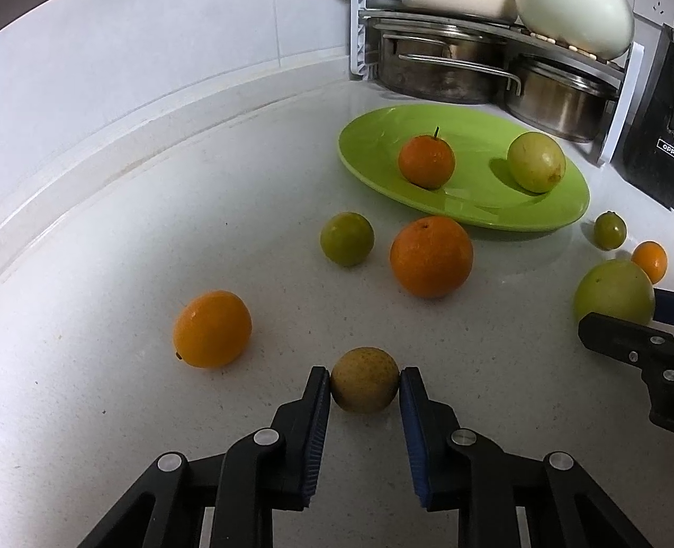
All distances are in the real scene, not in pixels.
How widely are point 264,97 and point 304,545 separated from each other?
459 millimetres

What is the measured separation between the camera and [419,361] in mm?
139

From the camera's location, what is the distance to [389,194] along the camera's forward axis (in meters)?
0.195

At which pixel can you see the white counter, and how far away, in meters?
[104,263], 0.201 meters

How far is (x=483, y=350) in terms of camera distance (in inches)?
5.49

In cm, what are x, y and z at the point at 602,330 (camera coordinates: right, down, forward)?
(11.9, 2.4, 10.9)

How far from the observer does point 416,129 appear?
29.9 centimetres

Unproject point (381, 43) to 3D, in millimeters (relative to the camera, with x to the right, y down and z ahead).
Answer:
(54, -325, 372)

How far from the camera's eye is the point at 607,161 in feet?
0.863

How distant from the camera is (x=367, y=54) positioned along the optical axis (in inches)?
16.98

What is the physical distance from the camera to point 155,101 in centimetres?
29.9

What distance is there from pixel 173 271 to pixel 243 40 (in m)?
0.329

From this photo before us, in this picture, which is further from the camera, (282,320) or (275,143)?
(275,143)

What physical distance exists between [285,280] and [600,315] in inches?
6.39

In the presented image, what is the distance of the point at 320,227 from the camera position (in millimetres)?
206

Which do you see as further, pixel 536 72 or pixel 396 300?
pixel 536 72

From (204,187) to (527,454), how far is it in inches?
11.22

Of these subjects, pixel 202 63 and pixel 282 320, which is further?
pixel 202 63

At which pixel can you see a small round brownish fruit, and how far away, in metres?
(364, 380), 0.105 metres
